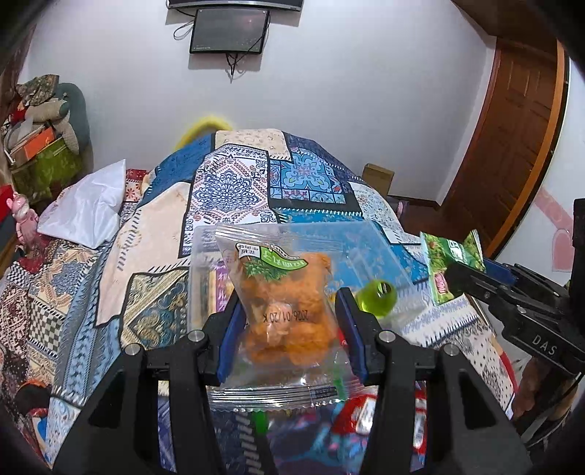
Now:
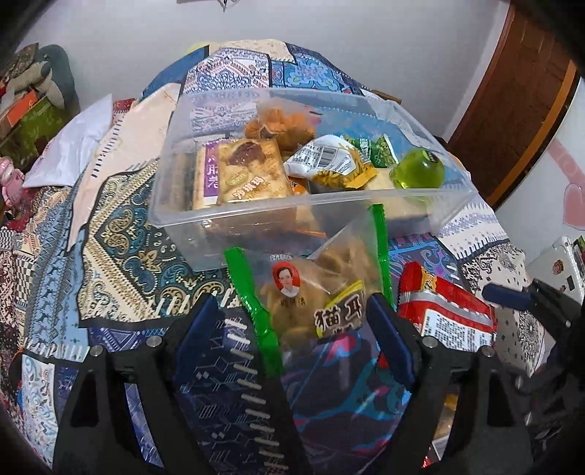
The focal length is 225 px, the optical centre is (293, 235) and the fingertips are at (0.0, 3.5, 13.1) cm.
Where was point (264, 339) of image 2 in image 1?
[257, 414]
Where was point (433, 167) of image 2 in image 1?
[385, 297]
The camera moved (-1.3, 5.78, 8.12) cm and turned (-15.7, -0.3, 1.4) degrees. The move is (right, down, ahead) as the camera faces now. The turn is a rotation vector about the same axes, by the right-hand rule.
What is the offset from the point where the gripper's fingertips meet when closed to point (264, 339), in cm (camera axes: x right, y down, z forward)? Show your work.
Same point in image 1: (257, 414)
Lens distortion: too large to triangulate
Estimated depth ≈ 11.3 cm
Right of the camera ≈ -1.5 cm
Down from the camera ≈ 5.7 cm
Offset = (right, down, depth) - fingertips = (-1.5, 5.7, 11.3) - (0.0, 3.5, 13.1) = (-1.5, 2.2, -1.8) cm
Between the fingers? maybe
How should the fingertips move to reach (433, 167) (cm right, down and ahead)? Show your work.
Same point in image 1: (385, 297)
Lens distortion: too large to triangulate
Estimated depth ≈ 15.6 cm
Right of the camera ≈ 11.7 cm
Down from the camera ≈ -5.7 cm
Offset = (right, down, depth) - fingertips = (11.7, -5.7, 15.6) - (0.0, 3.5, 13.1) = (11.7, -9.2, 2.5) cm
Between the fingers? no
